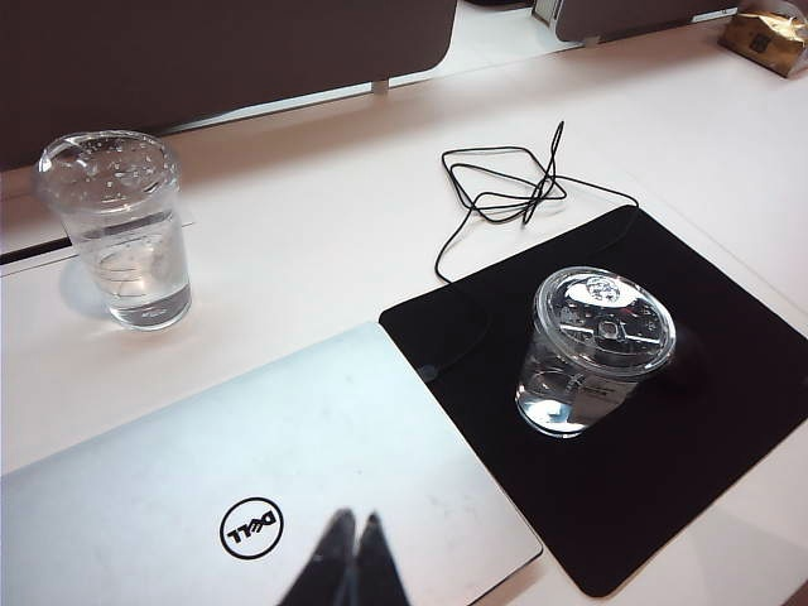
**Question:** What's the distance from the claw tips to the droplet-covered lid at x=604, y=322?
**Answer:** The distance from the fingertips to the droplet-covered lid at x=604, y=322 is 32.8 cm.

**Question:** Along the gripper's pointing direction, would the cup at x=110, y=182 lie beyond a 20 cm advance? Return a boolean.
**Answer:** True

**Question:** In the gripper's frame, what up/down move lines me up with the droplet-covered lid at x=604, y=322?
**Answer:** In gripper coordinates, the vertical correction needed to align with the droplet-covered lid at x=604, y=322 is 12.1 cm down.

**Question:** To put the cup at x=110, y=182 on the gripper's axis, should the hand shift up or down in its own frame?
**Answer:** In the end effector's frame, the vertical direction toward the cup at x=110, y=182 is down.

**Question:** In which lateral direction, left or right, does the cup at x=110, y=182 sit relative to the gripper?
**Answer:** With respect to the fingers, the cup at x=110, y=182 is located on the left.

